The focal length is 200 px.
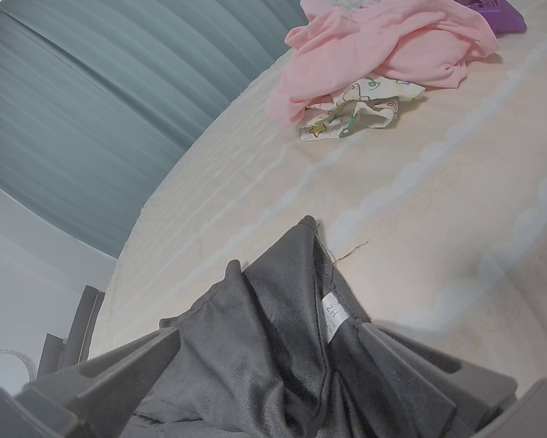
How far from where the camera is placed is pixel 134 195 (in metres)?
1.56

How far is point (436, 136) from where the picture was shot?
119mm

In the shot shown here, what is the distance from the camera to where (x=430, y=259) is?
8.9cm

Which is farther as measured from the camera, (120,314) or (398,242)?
(120,314)

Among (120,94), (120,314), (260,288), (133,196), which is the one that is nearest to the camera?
(260,288)

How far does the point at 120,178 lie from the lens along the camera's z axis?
1430 millimetres

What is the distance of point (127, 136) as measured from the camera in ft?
4.02

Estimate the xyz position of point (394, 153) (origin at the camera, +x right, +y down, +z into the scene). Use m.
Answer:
(0.095, -0.052, 0.138)

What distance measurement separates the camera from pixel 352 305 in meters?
0.10

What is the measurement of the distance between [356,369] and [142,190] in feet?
6.34

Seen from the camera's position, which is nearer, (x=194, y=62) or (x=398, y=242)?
(x=398, y=242)

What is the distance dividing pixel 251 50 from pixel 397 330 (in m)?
1.53

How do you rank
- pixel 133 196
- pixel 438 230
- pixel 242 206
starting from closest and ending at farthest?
pixel 438 230 → pixel 242 206 → pixel 133 196

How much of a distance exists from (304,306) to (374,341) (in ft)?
0.16

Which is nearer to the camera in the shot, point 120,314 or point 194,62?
point 120,314

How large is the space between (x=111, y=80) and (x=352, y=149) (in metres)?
1.66

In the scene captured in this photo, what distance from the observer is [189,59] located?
1.02m

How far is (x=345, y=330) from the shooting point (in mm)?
93

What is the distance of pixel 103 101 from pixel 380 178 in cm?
176.6

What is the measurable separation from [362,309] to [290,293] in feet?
0.15

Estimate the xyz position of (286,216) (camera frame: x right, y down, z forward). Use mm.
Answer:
(12, -3, 188)

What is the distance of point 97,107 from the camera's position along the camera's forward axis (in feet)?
3.35

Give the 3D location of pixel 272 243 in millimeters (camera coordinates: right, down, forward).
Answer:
(-1, 23, 181)
